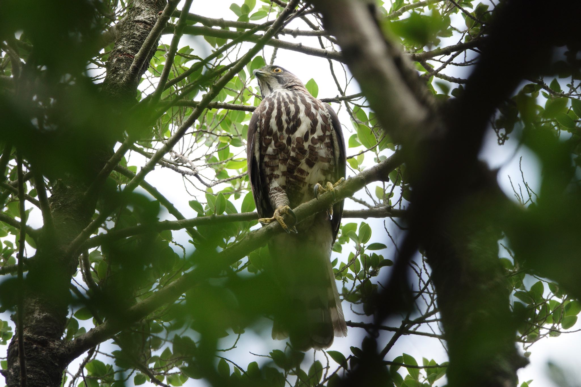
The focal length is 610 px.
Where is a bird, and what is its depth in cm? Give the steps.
Location: (288, 183)
Edge pixels: (281, 67), (313, 348)
Size in pixels = sqrt((313 - 281)^2 + (348 - 67)^2) = 283 px
Actual size: about 42.0 cm
Depth = focal length * actual size / size in pixels = 610 * 42.0 / 283 = 90.5 cm
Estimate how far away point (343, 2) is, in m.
0.345
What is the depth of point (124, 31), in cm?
79.8
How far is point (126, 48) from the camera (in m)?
0.780
